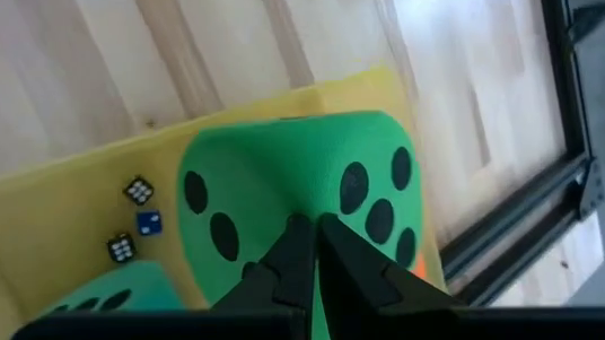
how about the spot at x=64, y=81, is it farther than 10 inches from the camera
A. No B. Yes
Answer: A
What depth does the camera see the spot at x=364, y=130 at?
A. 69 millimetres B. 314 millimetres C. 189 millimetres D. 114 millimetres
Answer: D
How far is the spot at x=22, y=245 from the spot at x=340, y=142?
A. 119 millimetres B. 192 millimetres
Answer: B
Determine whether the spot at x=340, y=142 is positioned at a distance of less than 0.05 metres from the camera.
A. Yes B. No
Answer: B
